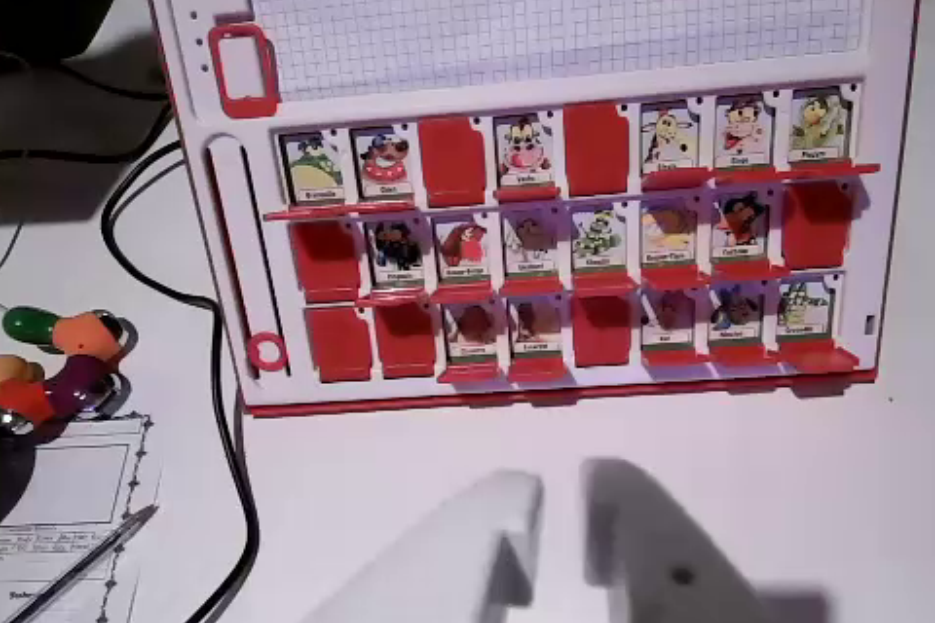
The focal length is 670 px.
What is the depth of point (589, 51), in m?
0.278
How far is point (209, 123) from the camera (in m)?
0.289
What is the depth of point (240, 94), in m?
0.286
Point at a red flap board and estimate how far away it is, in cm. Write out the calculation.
Position in the image: (598, 133)
Endpoints: (565, 150), (627, 146)
Apparent size = sqrt((627 - 565)**2 + (150 - 146)**2) = 62 px
Real size ~ 2.7 cm
Depth = focal length * real size / apparent size = 670 * 2.7 / 62 = 29.2 cm
